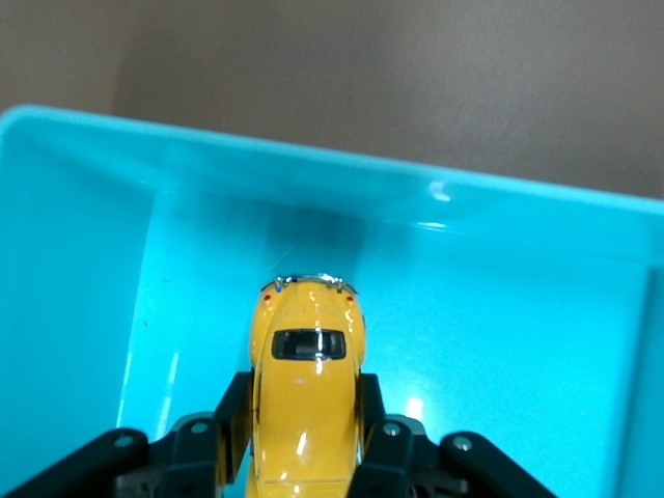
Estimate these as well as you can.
the car seen at (x=305, y=393)–the bin wall seen at (x=311, y=198) distance: 10.7 cm
depth of the surface at (x=192, y=85): 24.7 cm
the bin wall seen at (x=311, y=198) depth (from camera): 21.3 cm
the surface at (x=493, y=321)-the car seen at (x=305, y=393) closer to camera: The car seen at (x=305, y=393)
sensor-to-surface at (x=442, y=467) distance: 10.5 cm
distance from camera to the surface at (x=468, y=165): 23.7 cm
